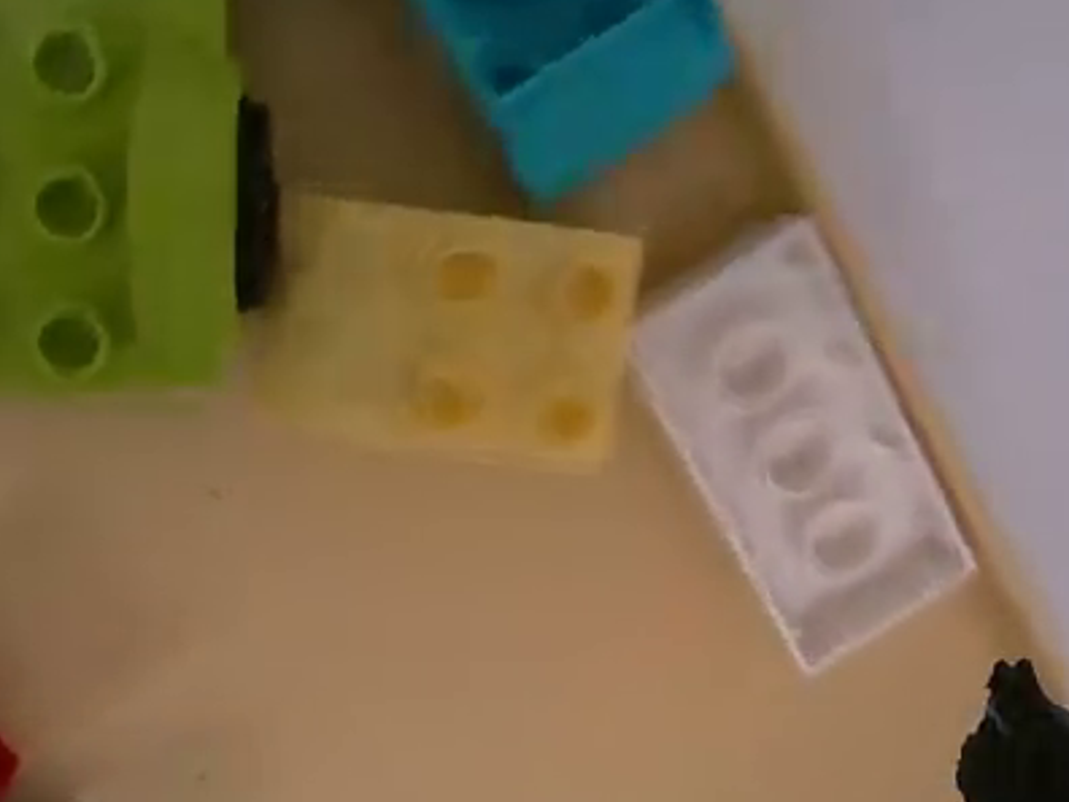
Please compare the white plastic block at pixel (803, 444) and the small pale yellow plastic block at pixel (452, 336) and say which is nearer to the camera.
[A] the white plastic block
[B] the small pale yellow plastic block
[B] the small pale yellow plastic block
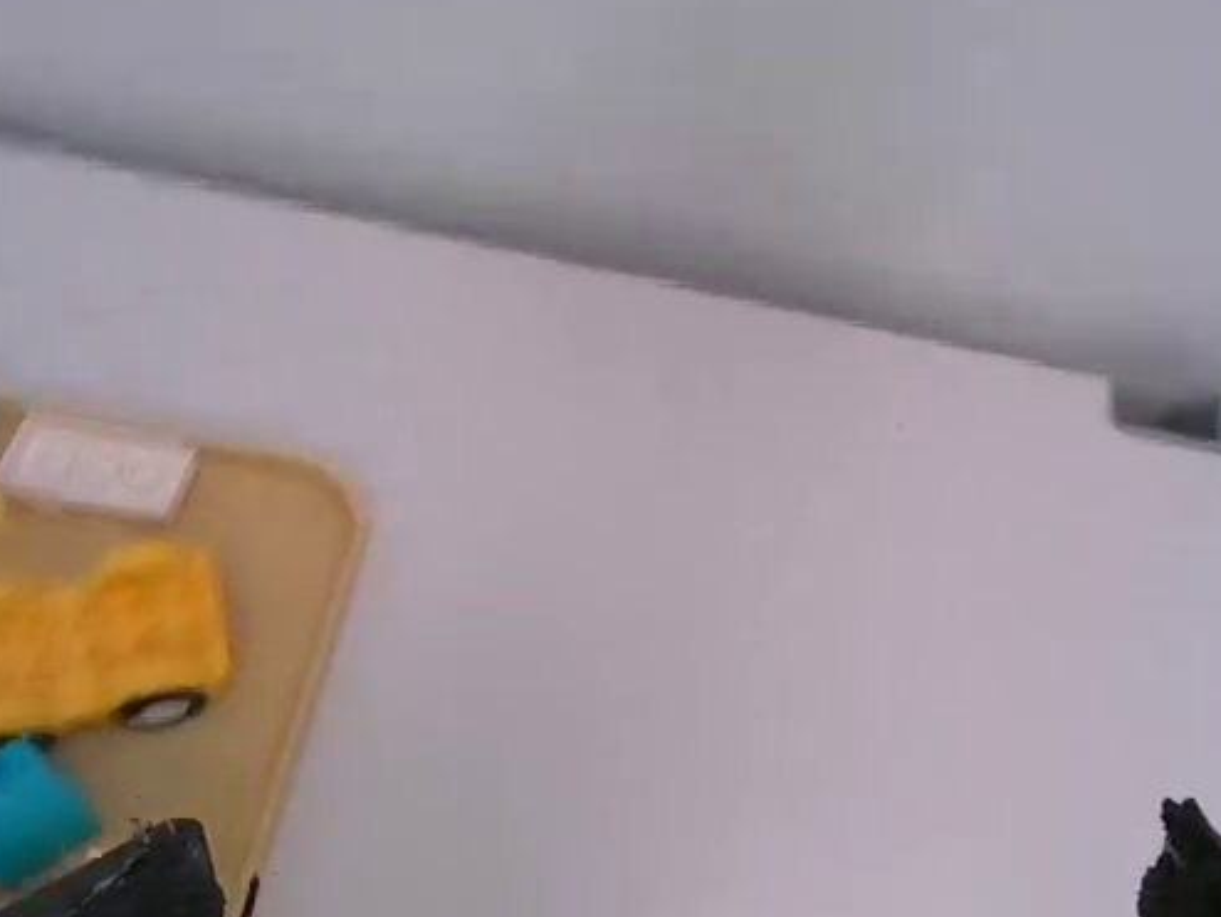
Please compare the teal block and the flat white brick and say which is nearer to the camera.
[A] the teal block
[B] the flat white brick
[A] the teal block
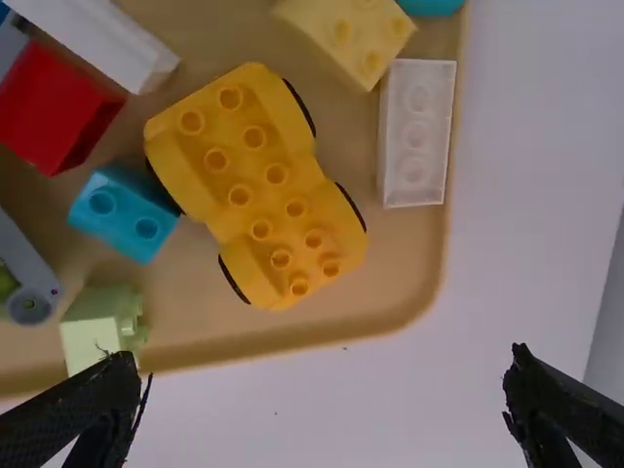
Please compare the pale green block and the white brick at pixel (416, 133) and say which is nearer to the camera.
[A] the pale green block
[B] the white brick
[A] the pale green block
